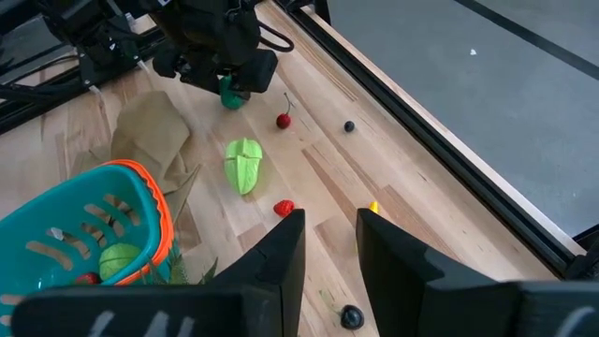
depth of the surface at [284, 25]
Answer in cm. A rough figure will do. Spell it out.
Sixty centimetres.
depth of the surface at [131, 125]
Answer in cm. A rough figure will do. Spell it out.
Forty-seven centimetres.
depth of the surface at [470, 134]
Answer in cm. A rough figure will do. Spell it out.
One hundred forty centimetres.
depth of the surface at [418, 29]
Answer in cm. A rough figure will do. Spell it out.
One hundred eighty-three centimetres.
